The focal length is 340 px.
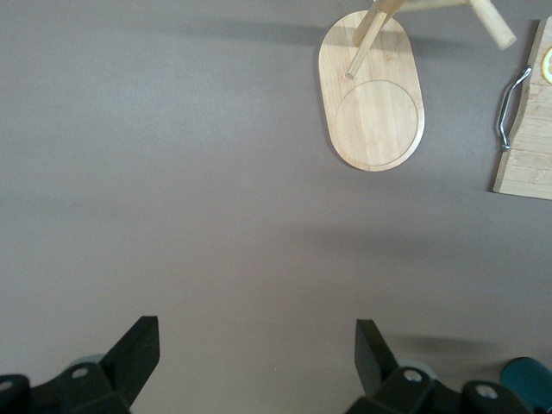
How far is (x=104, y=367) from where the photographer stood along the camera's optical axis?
114 millimetres

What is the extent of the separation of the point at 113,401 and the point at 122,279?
0.52 meters

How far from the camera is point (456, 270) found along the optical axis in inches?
21.13

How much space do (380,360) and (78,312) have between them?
605 mm

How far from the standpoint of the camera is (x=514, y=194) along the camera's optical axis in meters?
0.49

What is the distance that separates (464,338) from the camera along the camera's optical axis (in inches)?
22.18

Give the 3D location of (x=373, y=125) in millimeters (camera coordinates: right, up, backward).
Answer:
(136, 123, -482)

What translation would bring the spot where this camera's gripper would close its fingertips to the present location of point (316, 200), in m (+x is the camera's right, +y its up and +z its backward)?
(0.068, 0.078, -0.354)

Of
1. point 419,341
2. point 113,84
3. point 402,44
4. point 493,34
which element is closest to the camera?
point 493,34

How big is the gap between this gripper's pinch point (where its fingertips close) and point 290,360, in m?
0.46

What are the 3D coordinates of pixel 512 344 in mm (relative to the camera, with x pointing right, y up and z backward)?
(398, -228, -564)

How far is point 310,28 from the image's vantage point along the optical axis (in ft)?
1.53

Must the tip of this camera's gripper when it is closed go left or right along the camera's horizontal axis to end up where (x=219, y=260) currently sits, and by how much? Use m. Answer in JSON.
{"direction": "left", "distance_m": 0.086}

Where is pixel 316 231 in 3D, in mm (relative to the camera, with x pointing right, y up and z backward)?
(59, -33, -529)

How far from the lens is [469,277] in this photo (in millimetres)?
539

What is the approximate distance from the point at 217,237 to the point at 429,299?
0.36m

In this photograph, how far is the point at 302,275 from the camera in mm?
546

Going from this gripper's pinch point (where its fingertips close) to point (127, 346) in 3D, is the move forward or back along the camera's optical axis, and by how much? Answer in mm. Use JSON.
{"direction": "back", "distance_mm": 42}

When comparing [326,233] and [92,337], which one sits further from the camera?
[92,337]

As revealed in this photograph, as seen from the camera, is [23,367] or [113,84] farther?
[23,367]

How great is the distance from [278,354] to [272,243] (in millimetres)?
201

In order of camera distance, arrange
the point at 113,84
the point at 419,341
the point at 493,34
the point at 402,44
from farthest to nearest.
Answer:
1. the point at 419,341
2. the point at 113,84
3. the point at 402,44
4. the point at 493,34

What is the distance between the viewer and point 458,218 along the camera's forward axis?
518 millimetres

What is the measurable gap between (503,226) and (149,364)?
1.824ft

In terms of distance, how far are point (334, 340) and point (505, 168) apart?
37.9 centimetres

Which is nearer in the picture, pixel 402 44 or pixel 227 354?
pixel 402 44

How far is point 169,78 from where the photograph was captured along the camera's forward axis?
484 mm
